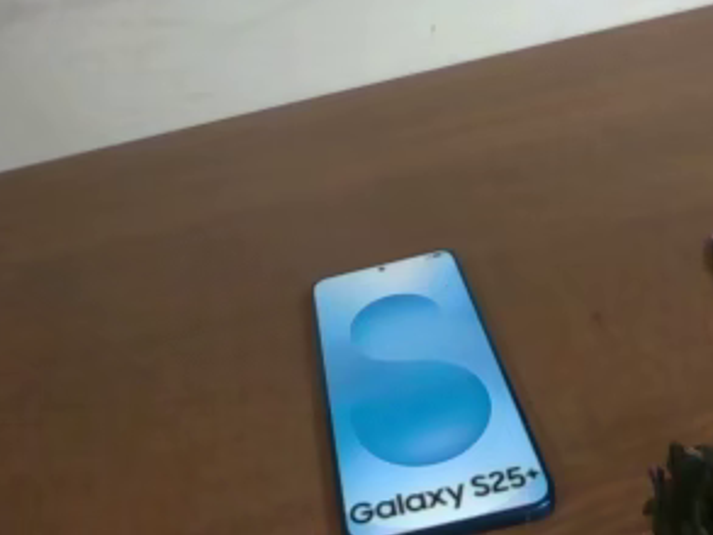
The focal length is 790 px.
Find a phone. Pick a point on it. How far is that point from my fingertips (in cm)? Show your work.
Where the fingertips would meet: pixel (305, 480), depth ≈ 9.5 cm
Phone: pixel (439, 465), depth ≈ 29.7 cm
Ahead = object depth − fingertip depth = 29.7 − 9.5 = 20.2 cm
Right of the fingertips ≈ 4.8 cm
Down from the fingertips ≈ 6.6 cm
Distance = √(ahead² + right² + down²) = √(20.2² + 4.8² + 6.6²) = 21.8 cm
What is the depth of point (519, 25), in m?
0.62
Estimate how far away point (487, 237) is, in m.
0.42
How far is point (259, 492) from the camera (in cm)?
31.0
